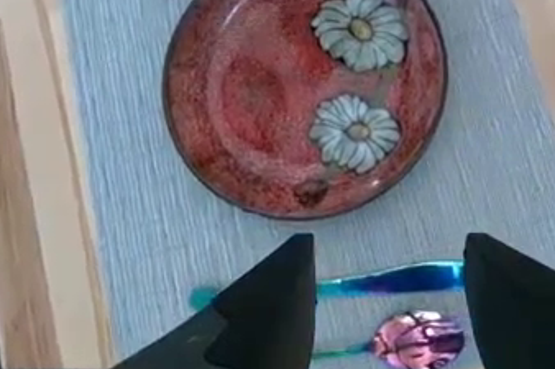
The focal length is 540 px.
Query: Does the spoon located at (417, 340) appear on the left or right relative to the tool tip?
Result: right
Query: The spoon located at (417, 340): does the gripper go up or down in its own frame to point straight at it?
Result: down
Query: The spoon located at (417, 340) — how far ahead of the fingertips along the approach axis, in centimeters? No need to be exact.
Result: 21
